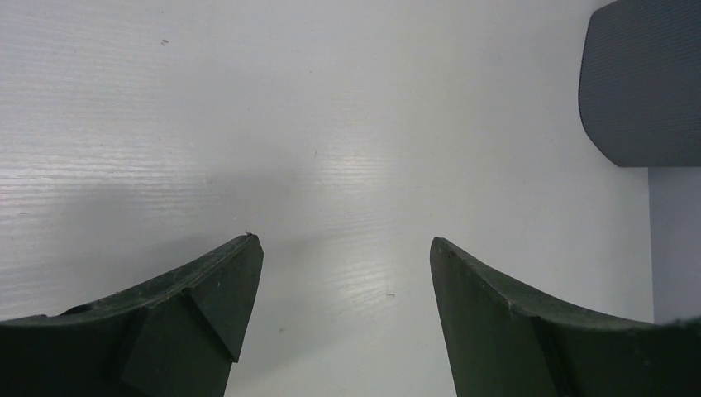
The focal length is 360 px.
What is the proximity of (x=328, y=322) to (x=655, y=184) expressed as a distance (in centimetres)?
67.7

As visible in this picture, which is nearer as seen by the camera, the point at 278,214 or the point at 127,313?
the point at 127,313

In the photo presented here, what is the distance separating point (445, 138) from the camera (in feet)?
1.037

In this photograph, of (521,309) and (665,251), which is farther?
(665,251)

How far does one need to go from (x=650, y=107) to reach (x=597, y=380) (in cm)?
49.4

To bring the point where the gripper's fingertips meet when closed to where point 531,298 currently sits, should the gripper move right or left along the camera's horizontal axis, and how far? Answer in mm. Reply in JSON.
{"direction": "right", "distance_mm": 46}

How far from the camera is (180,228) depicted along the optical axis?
19.3cm

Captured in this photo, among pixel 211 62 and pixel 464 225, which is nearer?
pixel 211 62

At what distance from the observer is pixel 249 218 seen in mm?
215

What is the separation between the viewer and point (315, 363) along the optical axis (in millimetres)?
240

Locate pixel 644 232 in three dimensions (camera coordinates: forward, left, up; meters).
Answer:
(0.604, -0.492, -0.051)

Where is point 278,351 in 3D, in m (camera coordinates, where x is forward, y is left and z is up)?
(0.225, 0.049, -0.094)

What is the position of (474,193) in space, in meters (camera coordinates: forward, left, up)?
(0.338, -0.112, 0.009)

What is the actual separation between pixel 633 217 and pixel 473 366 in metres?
0.637

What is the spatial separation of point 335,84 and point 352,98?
16mm

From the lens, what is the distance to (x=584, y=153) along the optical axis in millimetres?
474

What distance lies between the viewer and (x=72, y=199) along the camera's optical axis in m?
0.167

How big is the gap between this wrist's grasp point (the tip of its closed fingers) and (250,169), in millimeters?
96

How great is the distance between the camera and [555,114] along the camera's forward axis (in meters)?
0.430

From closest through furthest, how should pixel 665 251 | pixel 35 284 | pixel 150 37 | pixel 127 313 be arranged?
pixel 127 313 < pixel 35 284 < pixel 150 37 < pixel 665 251

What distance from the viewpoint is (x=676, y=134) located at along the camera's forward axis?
0.416 metres

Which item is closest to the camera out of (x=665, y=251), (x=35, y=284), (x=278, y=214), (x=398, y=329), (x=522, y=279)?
(x=35, y=284)

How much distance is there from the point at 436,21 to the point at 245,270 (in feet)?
0.919

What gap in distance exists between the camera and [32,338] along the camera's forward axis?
0.046 meters

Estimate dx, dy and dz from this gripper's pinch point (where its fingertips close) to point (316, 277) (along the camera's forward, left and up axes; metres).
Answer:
(0.091, 0.022, -0.034)

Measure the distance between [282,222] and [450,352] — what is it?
0.140 metres

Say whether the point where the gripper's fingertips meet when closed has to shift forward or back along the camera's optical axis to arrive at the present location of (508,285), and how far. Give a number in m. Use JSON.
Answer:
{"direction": "back", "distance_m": 0.058}
